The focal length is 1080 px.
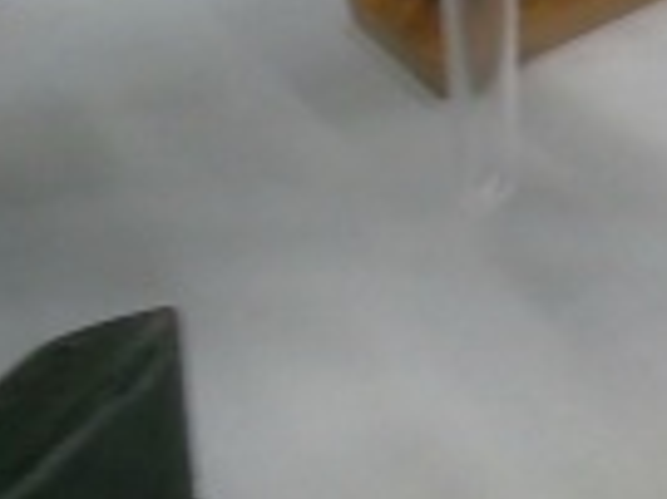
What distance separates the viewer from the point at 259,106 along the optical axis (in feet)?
1.291

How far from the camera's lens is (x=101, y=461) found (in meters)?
0.078

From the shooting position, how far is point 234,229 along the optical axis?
1.134ft

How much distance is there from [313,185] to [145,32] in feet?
0.430

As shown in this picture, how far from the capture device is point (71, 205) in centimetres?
37.1

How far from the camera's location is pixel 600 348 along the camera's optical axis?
0.912ft

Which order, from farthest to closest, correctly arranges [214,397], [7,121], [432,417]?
[7,121], [214,397], [432,417]

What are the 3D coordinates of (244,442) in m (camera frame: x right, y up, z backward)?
(-0.022, -0.050, -0.281)

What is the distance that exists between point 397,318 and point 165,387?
21.6cm

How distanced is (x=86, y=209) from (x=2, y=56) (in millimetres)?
115

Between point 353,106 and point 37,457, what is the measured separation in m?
0.317

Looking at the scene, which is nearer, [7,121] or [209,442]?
[209,442]

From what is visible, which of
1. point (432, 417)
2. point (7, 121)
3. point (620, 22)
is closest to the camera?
point (432, 417)

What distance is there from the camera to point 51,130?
40.6 cm

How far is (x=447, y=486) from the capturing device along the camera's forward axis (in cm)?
25.8

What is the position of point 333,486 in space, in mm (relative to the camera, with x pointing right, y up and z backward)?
(1, -58, -265)

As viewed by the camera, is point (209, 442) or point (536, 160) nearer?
point (209, 442)

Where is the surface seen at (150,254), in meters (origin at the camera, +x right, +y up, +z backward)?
(-0.054, -0.002, -0.344)

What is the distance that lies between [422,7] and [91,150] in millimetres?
126

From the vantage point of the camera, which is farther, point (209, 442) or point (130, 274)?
point (130, 274)

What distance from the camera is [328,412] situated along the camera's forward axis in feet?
0.927

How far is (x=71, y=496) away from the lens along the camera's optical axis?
0.074 metres

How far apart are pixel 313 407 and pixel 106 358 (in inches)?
7.95
